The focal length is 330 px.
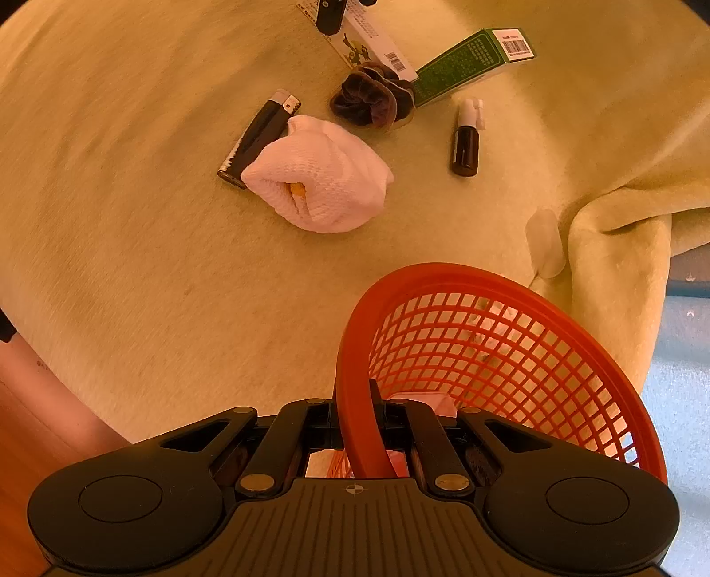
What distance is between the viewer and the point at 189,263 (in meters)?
0.181

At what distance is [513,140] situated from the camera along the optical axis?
0.287 metres

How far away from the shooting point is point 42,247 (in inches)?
5.78

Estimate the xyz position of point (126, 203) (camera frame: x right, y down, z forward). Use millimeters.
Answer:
(-112, -61, 164)

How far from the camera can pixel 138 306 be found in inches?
6.76

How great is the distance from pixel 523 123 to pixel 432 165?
0.709 ft

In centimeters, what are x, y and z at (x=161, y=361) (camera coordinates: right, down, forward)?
(-9.1, 3.6, 17.8)

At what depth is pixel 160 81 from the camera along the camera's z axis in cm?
16.1

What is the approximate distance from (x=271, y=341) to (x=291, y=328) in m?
0.016

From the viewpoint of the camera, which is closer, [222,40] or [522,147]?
[222,40]

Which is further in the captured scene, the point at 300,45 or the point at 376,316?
the point at 300,45

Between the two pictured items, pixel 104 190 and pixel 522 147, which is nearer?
pixel 104 190

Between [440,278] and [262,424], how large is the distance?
0.340 ft

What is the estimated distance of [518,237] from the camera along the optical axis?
304 millimetres

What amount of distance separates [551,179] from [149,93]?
0.488 m

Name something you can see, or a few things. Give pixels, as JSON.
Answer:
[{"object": "orange basket", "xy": [510, 311]}]

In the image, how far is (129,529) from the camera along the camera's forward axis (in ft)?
0.117

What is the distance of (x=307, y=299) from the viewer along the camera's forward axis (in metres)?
0.208
